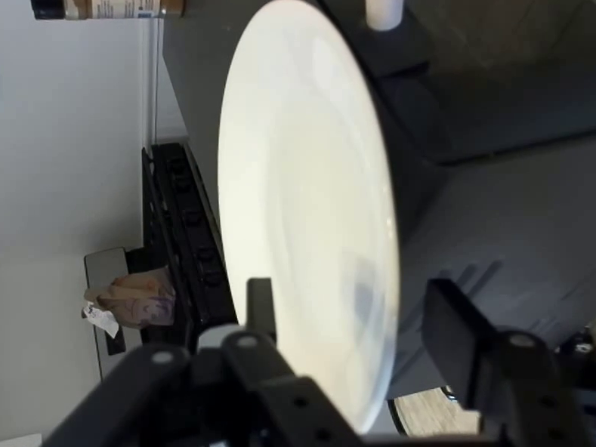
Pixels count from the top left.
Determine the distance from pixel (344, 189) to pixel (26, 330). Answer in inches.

roughly 80.7 inches

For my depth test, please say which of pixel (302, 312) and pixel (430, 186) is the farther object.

Looks like pixel (302, 312).

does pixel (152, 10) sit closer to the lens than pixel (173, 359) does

no

